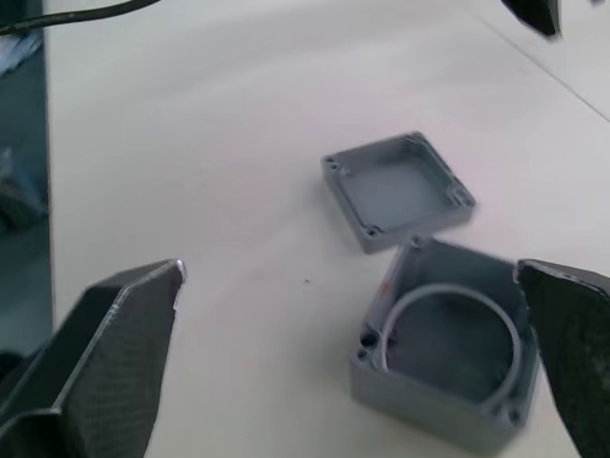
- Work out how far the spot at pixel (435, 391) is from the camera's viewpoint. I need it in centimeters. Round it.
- about 18 centimeters
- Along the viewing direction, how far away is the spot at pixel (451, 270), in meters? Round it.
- about 0.23 meters
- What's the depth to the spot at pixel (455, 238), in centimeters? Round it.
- about 28 centimeters
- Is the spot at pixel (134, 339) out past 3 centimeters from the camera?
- yes
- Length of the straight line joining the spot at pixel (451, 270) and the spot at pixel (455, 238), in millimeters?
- about 53 millimeters
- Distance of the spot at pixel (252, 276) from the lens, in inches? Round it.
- about 11 inches
